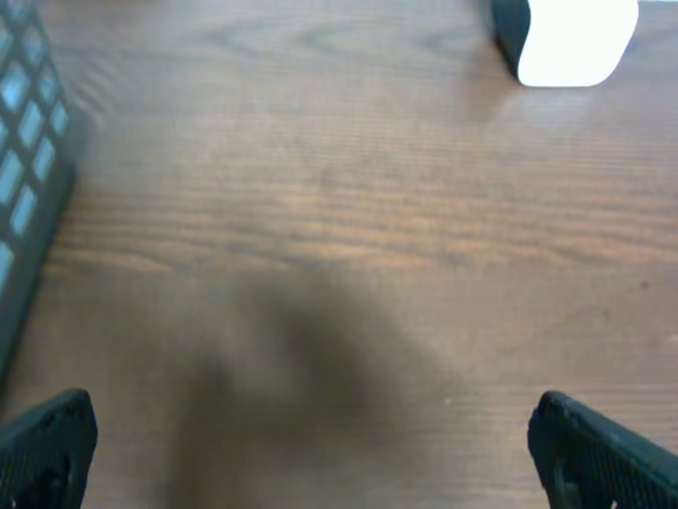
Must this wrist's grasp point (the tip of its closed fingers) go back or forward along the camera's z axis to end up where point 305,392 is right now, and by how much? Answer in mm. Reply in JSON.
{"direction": "forward", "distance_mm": 141}

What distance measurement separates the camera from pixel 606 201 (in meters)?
0.341

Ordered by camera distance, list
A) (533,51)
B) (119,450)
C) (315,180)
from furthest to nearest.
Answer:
1. (533,51)
2. (315,180)
3. (119,450)

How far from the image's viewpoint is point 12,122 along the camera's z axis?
201mm

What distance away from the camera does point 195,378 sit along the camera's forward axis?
233 millimetres

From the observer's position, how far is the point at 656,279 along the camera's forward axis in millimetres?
303

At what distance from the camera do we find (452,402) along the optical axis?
242 mm

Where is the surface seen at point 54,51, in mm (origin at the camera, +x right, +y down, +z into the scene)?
(-250, -178, 384)

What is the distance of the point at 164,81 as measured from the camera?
37.3cm

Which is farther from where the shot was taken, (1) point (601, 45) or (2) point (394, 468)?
(1) point (601, 45)

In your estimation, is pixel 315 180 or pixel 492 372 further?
pixel 315 180

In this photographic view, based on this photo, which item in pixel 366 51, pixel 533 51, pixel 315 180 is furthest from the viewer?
pixel 366 51

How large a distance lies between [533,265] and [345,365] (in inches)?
5.57

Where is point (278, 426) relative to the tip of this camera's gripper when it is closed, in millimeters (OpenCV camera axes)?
(-23, 51, 130)

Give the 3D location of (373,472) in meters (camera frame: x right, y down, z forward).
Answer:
(0.016, 0.103, 0.217)

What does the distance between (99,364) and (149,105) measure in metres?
0.215

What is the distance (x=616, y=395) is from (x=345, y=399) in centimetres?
14.7

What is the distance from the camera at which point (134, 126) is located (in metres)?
0.338

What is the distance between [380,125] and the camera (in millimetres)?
365

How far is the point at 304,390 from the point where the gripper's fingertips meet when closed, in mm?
146

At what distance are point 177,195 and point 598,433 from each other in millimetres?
281

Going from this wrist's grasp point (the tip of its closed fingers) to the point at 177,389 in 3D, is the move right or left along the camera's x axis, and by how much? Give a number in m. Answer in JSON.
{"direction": "left", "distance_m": 0.076}

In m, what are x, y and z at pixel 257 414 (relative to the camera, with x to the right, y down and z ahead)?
(-0.041, 0.080, 0.226)

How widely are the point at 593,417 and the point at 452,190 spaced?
0.863ft

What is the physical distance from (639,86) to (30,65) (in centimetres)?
48.1

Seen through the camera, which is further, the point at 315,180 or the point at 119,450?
the point at 315,180

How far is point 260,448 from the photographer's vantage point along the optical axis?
0.713 feet
